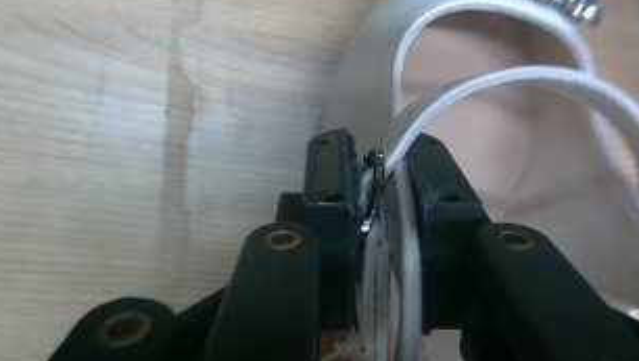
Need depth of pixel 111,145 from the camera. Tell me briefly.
In this image, the depth of pixel 111,145 is roughly 14.1 centimetres.
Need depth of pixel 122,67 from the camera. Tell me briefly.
In this image, the depth of pixel 122,67 is roughly 14.7 centimetres.
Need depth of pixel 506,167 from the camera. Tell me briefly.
In this image, the depth of pixel 506,167 is roughly 16.7 centimetres.
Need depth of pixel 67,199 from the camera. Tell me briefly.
In this image, the depth of pixel 67,199 is roughly 13.5 centimetres.
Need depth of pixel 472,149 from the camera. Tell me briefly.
In this image, the depth of pixel 472,149 is roughly 16.6 centimetres.
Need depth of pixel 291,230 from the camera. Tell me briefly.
In this image, the depth of pixel 291,230 is roughly 7.8 centimetres.
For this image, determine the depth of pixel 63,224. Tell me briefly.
Seen from the camera, pixel 63,224 lies at a depth of 13.3 centimetres.
